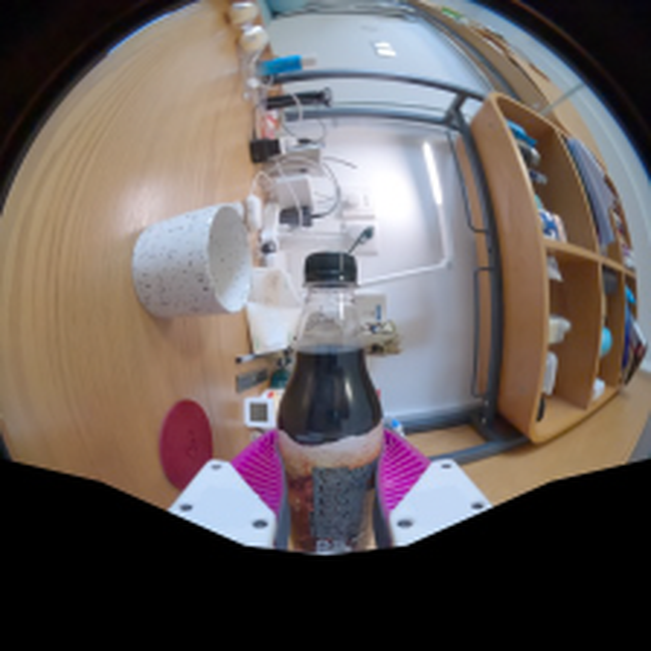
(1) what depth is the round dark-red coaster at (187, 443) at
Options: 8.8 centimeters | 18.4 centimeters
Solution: 18.4 centimeters
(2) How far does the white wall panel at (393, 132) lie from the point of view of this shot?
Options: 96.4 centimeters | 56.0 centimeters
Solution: 56.0 centimeters
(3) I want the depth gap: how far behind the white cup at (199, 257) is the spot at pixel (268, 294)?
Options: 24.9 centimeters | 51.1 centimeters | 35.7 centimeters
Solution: 24.9 centimeters
